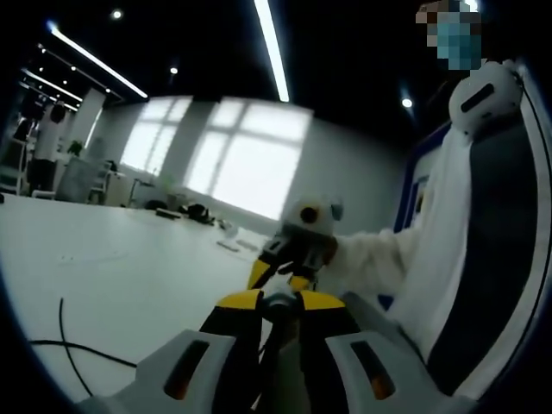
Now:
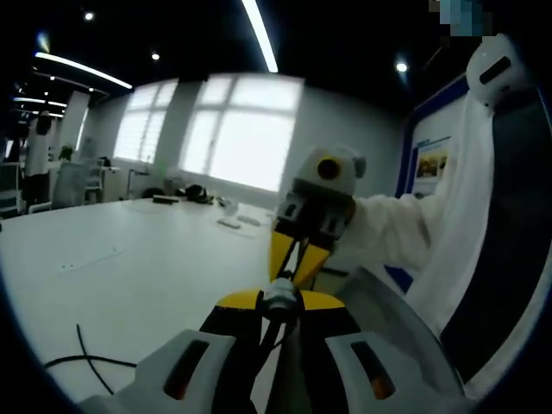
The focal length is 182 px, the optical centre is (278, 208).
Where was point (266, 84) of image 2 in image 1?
[275, 113]
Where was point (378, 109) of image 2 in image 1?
[382, 143]
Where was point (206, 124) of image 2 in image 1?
[214, 146]
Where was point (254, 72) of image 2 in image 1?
[265, 100]
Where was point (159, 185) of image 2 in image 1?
[162, 199]
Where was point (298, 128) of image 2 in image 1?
[304, 159]
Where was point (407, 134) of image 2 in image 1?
[409, 169]
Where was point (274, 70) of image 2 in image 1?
[285, 99]
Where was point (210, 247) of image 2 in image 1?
[208, 266]
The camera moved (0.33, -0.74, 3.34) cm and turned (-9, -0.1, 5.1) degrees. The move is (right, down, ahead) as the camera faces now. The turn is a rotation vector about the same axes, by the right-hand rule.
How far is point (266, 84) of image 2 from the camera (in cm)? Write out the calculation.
In image 1: (275, 113)
Lens distortion: too large to triangulate
Estimated depth ≈ 227.7 cm
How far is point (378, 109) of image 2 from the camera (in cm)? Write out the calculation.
In image 1: (382, 143)
Lens distortion: too large to triangulate
Estimated depth ≈ 209.1 cm
